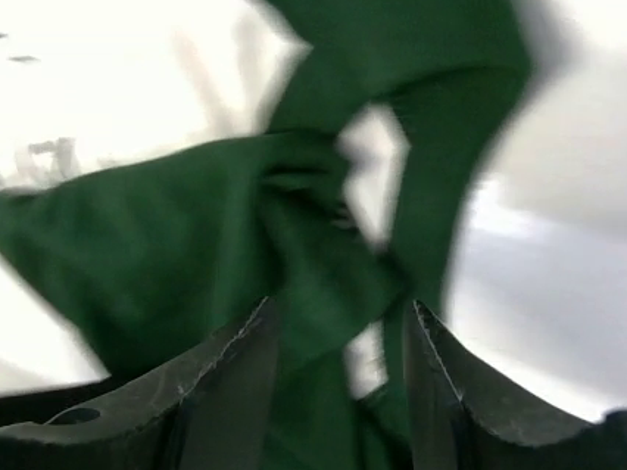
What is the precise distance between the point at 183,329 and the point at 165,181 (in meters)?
0.066

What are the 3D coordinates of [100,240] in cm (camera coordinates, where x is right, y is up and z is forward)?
(-8.5, -0.2, 23.8)

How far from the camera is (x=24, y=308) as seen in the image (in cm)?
34.7

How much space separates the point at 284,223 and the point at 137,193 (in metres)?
0.070

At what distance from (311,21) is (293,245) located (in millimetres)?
68

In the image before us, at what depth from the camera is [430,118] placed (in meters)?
0.161

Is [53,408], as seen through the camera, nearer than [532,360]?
No

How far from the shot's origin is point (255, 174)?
179mm

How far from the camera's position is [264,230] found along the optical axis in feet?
0.615

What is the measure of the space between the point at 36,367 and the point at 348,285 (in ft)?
0.893

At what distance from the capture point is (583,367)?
17.4 centimetres

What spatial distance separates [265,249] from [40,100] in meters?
0.128

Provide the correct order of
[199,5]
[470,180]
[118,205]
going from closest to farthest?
[470,180] → [199,5] → [118,205]

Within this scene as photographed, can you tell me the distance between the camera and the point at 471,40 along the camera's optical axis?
140 mm

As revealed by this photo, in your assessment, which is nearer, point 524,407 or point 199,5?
point 524,407

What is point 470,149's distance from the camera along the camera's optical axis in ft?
0.527

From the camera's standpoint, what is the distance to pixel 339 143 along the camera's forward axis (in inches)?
7.02

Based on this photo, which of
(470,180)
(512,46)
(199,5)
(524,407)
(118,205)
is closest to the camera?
(524,407)

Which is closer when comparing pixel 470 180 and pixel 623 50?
pixel 623 50

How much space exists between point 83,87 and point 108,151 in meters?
0.026

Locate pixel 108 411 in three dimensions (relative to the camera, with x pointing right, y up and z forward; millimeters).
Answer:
(-27, -24, 79)

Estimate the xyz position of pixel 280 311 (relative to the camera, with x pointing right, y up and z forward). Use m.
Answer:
(-0.011, -0.027, 0.202)

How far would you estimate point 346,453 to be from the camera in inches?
9.12
